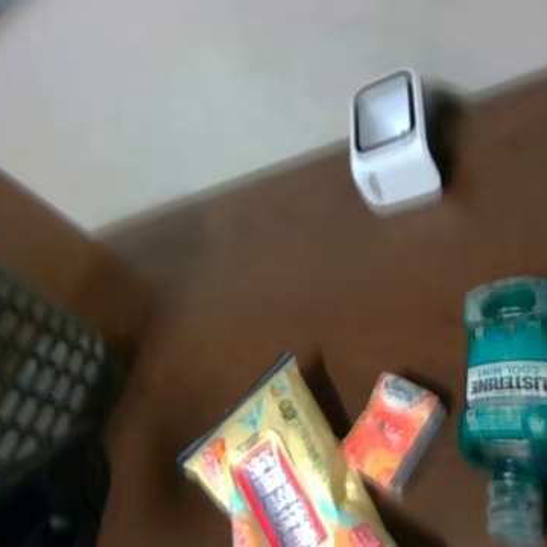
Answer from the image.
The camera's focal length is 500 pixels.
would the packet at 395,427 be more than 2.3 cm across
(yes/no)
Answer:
Yes
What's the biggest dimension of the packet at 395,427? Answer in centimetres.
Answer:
7.4
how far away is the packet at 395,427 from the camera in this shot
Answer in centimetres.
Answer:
35.3
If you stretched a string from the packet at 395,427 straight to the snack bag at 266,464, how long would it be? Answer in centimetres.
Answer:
10.2
